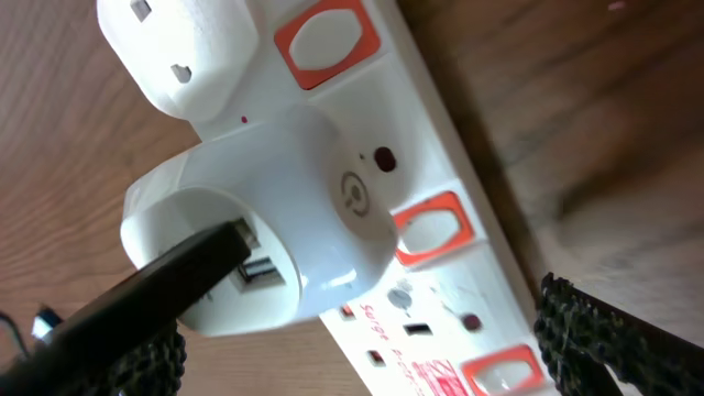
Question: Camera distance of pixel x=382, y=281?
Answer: about 11.0 cm

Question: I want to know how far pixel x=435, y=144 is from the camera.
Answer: about 8.9 cm

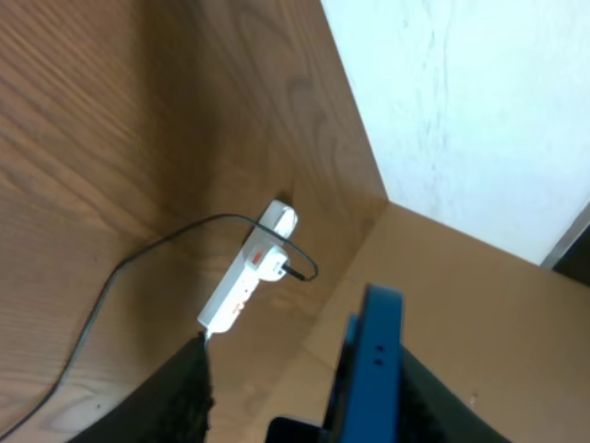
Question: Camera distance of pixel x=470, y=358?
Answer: about 79.3 cm

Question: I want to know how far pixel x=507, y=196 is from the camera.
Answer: about 63.8 cm

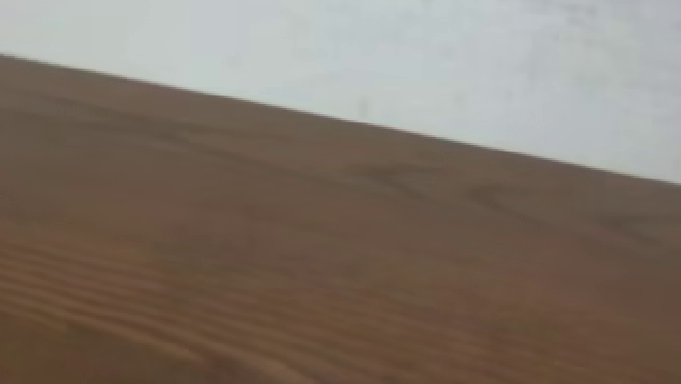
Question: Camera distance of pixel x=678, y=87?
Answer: about 57.0 cm

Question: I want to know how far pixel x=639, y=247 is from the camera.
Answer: about 49.2 cm

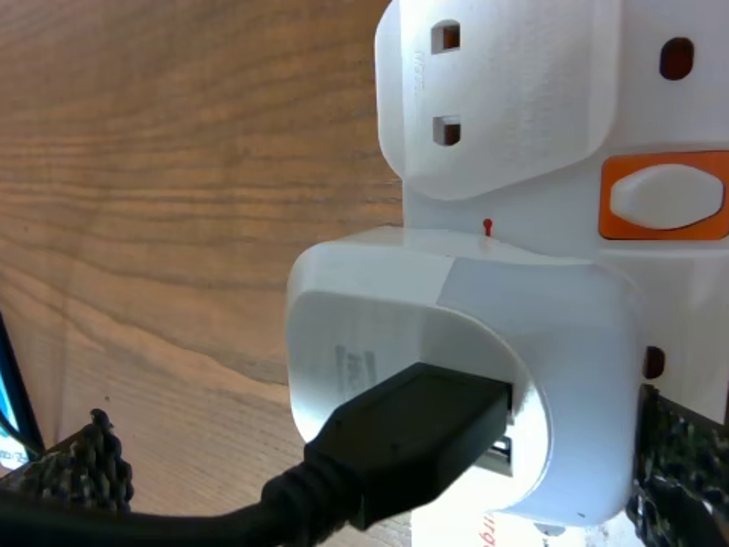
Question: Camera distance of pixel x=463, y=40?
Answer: about 9.9 cm

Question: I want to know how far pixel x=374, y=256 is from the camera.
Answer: about 9.0 cm

